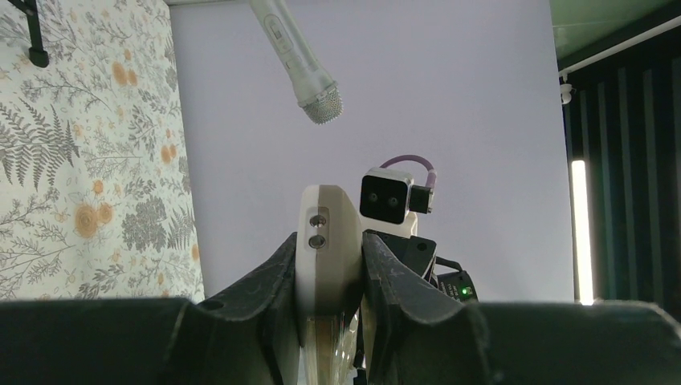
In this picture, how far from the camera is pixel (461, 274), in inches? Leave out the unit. 13.2
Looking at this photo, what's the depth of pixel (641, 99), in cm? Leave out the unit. 189.1
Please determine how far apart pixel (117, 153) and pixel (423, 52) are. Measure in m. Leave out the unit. 0.703
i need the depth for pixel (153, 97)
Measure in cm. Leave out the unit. 68.5
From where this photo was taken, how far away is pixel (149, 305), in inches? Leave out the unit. 1.3
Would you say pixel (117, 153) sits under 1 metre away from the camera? Yes
